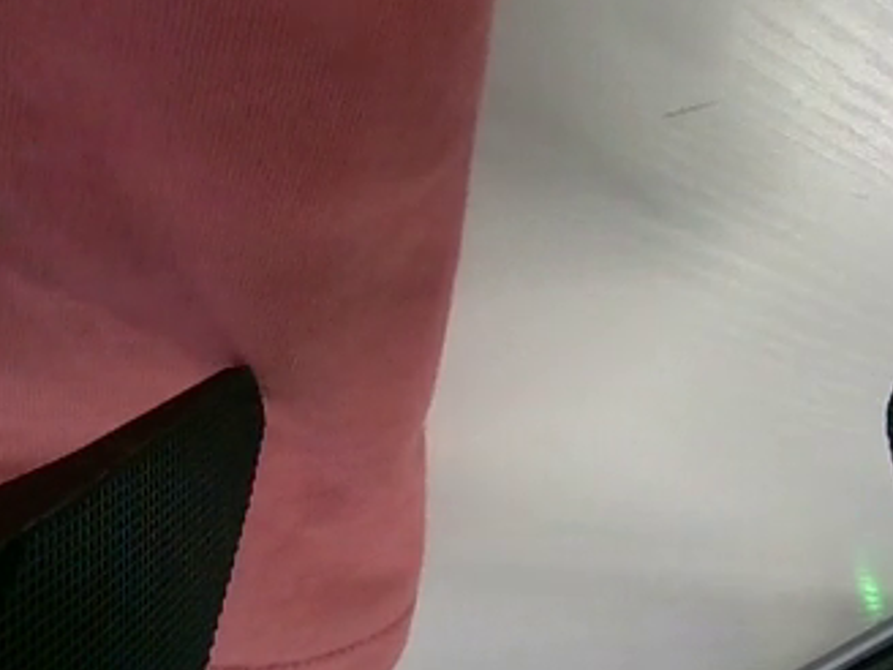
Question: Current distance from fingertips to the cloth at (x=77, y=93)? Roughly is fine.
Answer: 0.07 m.

